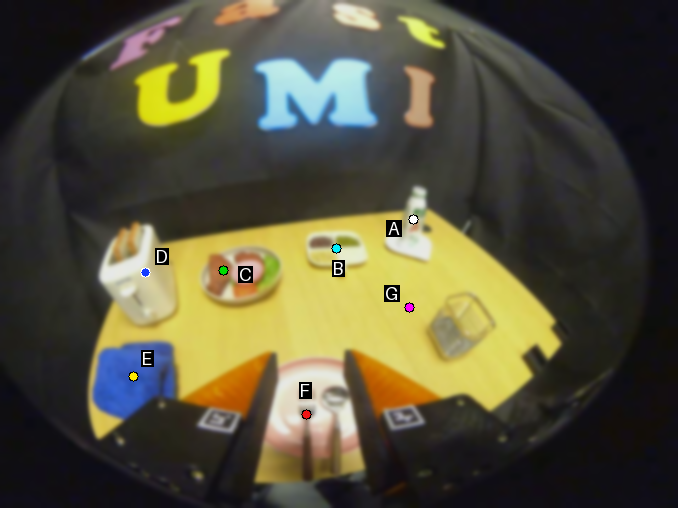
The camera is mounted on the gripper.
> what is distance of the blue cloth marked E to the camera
19.2 cm
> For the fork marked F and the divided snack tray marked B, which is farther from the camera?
the divided snack tray
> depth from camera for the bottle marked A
62.0 cm
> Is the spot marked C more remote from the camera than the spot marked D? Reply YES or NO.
YES
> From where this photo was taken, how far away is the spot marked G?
46.6 cm
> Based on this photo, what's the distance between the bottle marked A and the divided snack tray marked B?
23.8 cm
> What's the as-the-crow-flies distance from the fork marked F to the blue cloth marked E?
27.4 cm
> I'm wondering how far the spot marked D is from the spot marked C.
19.8 cm
